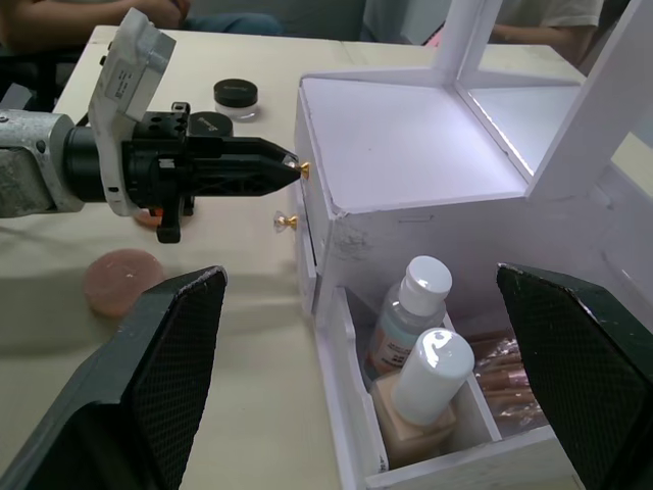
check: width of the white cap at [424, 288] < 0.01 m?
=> No.
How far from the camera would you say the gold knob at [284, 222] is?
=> 0.321 m.
